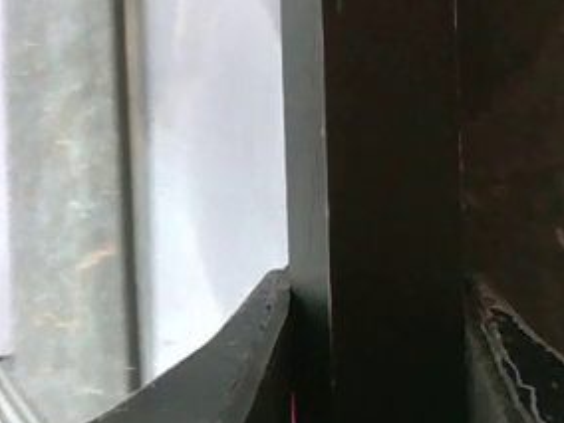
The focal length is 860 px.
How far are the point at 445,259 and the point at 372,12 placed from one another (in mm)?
35

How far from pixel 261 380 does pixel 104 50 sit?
431 millimetres

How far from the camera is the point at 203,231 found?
1.278ft

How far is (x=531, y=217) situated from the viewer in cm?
20.8

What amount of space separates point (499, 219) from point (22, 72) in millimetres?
539

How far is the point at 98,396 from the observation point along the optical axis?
552 mm

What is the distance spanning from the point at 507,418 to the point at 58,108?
21.51 inches

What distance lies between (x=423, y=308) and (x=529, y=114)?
0.107 metres

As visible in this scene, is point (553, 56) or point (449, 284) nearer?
point (449, 284)

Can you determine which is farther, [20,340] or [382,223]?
[20,340]

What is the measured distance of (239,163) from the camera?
355 mm

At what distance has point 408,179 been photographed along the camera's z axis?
4.52 inches

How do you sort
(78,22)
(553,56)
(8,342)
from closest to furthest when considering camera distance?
(553,56), (78,22), (8,342)

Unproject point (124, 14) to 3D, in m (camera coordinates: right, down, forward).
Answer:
(-0.083, -0.106, 0.472)

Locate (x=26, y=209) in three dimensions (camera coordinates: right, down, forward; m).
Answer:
(-0.196, -0.002, 0.699)

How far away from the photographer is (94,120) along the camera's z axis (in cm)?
53.1

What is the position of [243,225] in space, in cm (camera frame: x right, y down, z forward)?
(-1.4, 0.6, 35.3)

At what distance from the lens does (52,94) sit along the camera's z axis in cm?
60.8

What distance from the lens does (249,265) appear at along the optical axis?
35.0 cm

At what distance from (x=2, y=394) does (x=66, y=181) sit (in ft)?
1.037

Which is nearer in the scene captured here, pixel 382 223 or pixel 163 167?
pixel 382 223

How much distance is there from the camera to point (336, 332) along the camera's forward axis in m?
0.114

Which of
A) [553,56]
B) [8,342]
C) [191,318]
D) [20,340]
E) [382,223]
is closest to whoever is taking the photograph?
[382,223]
